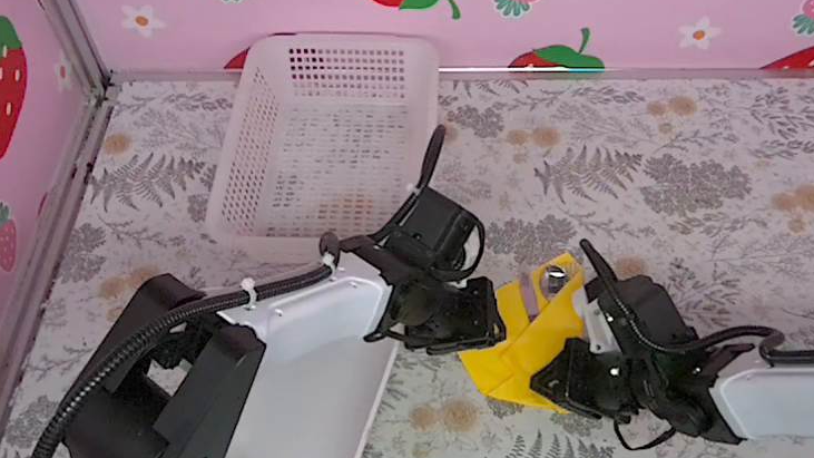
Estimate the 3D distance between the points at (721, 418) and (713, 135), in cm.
58.2
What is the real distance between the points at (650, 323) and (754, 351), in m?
0.093
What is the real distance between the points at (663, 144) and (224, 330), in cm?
81.3
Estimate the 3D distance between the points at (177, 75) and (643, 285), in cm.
82.5
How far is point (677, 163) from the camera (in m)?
1.142
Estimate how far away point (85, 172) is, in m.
1.151
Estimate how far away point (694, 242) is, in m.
1.054
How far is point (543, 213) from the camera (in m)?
1.085
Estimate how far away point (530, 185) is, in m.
1.118
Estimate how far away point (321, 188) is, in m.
1.098
